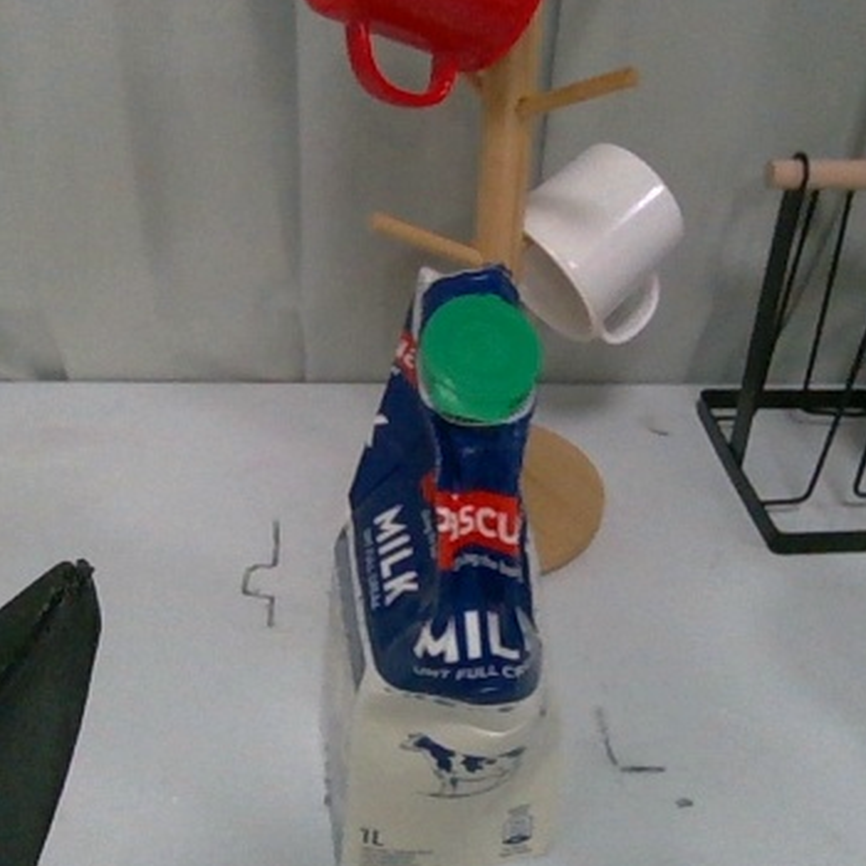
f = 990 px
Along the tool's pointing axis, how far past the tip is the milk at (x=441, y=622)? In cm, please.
About 11.2cm
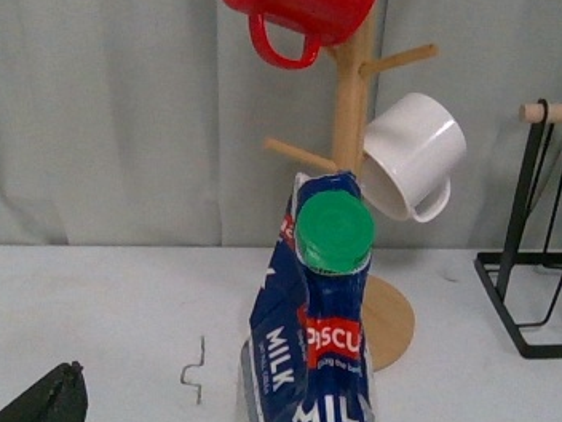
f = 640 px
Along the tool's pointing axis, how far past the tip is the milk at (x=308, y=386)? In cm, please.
About 11.5cm
